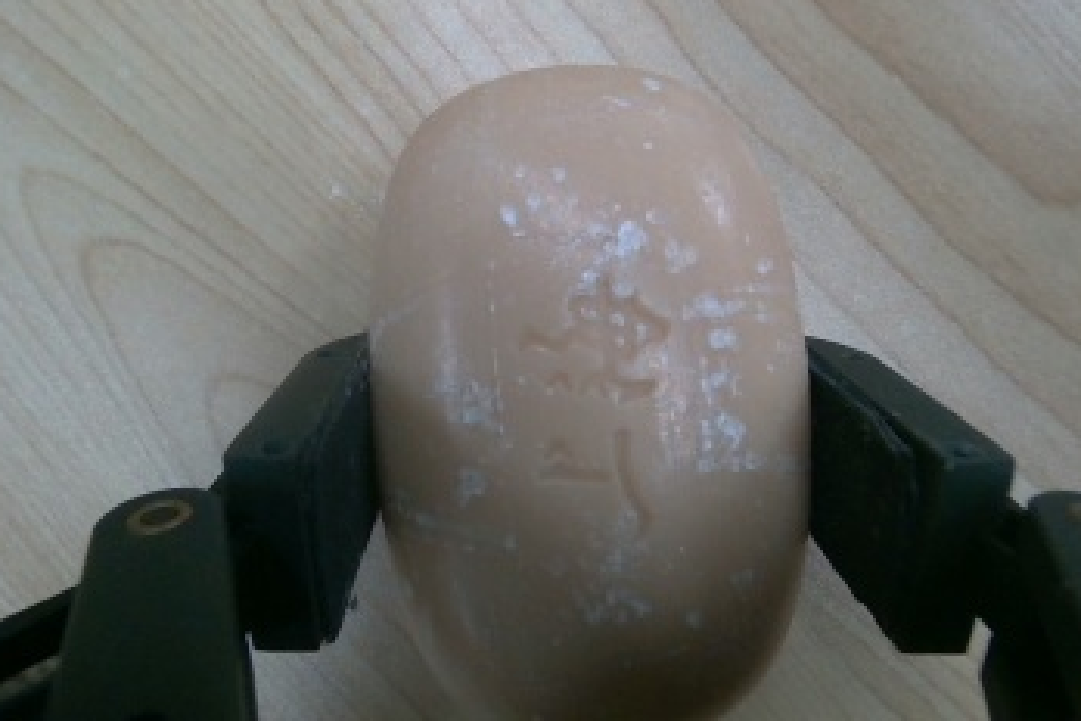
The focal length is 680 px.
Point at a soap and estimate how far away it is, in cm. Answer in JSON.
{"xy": [591, 402], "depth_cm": 6.8}
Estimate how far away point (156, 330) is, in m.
0.106
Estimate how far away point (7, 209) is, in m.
0.107
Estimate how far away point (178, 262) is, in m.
0.107
